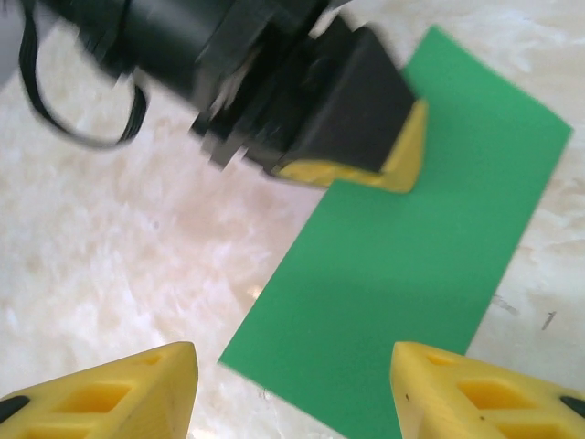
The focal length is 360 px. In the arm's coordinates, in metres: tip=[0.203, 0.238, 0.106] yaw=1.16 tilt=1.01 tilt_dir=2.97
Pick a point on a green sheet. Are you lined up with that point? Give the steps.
Green sheet: pixel (309, 324)
Spot straight below the gripper: (364, 388)
Error right in the picture ≈ -0.013 m
Error up in the picture ≈ 0.022 m
Picture right, in the arm's axes = (cos(yaw), sin(yaw)) = (cos(1.16), sin(1.16)) = (0.399, 0.917)
Picture up, in the arm's axes = (-sin(yaw), cos(yaw)) = (-0.917, 0.399)
Move = error right × picture right + error up × picture up = -0.013 × (0.399, 0.917) + 0.022 × (-0.917, 0.399) = (-0.025, -0.003) m
Target = tip + move = (0.203, 0.238) + (-0.025, -0.003) = (0.178, 0.235) m
Distance to move = √((-0.025)² + (-0.003)²) = 0.025 m
Lined up (within 0.02 m)? 0.025 ≥ 0.02, so no
